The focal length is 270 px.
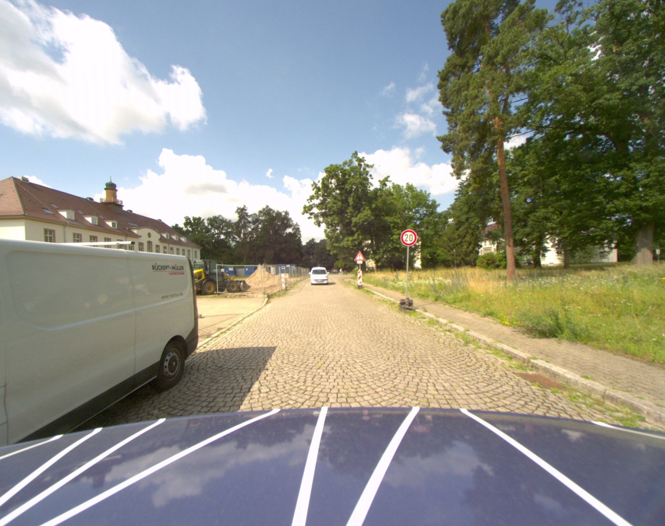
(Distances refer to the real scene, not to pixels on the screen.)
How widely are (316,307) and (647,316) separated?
9.83 metres

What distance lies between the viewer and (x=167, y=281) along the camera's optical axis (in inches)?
150

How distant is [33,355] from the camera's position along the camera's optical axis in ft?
6.50

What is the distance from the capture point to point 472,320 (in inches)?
332

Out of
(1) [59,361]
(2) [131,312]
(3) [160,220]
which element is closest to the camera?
(1) [59,361]

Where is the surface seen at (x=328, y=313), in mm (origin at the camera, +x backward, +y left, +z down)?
(-10209, 158, 1940)

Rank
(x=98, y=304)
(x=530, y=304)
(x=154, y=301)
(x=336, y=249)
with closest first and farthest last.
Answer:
(x=98, y=304), (x=154, y=301), (x=530, y=304), (x=336, y=249)

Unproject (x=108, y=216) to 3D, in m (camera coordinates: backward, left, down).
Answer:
(-52.92, 44.36, -9.20)

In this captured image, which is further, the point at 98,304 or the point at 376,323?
the point at 376,323

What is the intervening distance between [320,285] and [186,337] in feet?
74.3

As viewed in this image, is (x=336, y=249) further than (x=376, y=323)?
Yes

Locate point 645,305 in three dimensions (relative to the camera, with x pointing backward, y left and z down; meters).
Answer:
(-8.38, -9.42, 1.30)

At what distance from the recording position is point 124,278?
3018 mm

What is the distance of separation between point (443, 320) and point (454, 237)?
228ft

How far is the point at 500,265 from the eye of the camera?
4907 centimetres

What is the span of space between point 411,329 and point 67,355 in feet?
23.8

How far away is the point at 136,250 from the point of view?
54344mm

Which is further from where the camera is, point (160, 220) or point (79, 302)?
point (160, 220)

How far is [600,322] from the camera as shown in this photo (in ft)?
23.9

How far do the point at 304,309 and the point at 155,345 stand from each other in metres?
8.29

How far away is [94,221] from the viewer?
4572 cm

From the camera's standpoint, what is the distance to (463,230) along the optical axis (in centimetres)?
7119

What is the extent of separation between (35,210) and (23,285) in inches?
2055
